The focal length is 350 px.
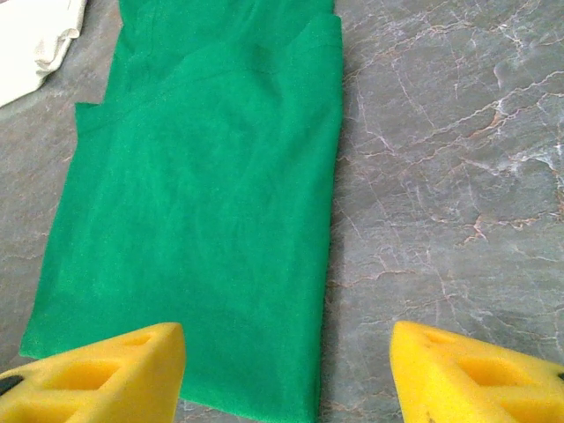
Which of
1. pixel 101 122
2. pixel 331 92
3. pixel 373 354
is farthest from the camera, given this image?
pixel 101 122

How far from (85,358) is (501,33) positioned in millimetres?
214

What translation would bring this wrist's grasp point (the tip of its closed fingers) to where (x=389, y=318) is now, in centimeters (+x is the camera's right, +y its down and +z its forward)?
(4.6, 1.4, 6.0)

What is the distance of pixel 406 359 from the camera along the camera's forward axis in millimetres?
82

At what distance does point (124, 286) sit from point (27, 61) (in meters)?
0.375

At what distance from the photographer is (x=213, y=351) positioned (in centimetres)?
18.3

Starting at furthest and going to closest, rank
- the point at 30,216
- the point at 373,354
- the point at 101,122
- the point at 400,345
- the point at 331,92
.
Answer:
the point at 30,216, the point at 101,122, the point at 331,92, the point at 373,354, the point at 400,345

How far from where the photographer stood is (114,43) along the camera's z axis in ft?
1.261

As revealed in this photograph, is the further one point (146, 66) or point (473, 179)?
point (146, 66)

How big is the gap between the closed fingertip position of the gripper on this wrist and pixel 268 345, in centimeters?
8.3

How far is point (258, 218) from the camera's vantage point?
0.645ft

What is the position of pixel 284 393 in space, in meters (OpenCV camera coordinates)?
(-0.001, 0.086, 0.159)

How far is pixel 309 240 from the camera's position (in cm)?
17.7

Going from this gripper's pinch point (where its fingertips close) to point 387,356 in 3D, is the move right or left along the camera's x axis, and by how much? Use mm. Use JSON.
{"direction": "right", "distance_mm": 44}

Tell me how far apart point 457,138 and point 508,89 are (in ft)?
0.104

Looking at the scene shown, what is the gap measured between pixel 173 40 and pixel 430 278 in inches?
11.58

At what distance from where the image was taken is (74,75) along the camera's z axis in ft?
1.345

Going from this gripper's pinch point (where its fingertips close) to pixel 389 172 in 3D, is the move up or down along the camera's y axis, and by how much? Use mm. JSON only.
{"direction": "up", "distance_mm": 54}

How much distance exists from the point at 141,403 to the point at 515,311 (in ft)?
0.437

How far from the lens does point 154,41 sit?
12.80 inches

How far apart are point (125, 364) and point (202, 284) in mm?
134

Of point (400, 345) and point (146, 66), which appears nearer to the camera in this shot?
point (400, 345)

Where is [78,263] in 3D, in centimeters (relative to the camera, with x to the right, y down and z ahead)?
(-15.8, 4.2, 26.1)

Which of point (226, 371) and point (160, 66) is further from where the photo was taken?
point (160, 66)

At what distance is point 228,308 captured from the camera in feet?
0.612

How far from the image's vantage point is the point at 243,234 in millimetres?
198

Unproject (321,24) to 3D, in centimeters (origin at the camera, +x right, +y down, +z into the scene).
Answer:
(2.2, -11.3, 21.0)
